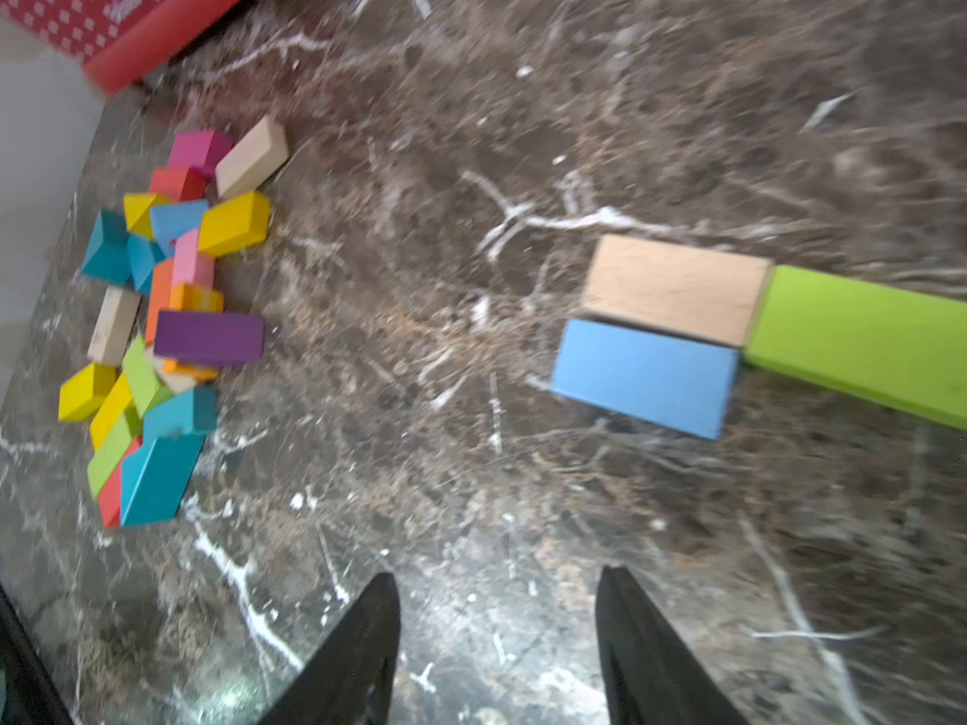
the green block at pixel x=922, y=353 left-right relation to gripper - Right
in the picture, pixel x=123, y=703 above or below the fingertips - Below
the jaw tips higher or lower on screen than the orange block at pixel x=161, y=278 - Lower
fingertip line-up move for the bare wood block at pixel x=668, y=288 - Right by 6 centimetres, then up by 4 centimetres
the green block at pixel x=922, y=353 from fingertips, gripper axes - Right by 12 centimetres, then up by 4 centimetres, then forward by 4 centimetres
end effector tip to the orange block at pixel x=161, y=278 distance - 36 centimetres
